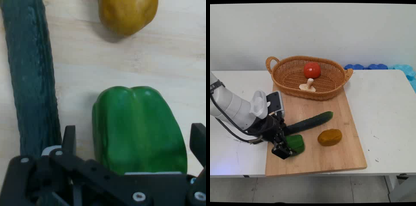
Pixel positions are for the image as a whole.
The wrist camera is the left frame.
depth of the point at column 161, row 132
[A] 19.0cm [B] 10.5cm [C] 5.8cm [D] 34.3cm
A
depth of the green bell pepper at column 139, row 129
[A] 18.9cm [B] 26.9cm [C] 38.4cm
A
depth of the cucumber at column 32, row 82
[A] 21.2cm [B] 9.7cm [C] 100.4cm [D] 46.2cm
A
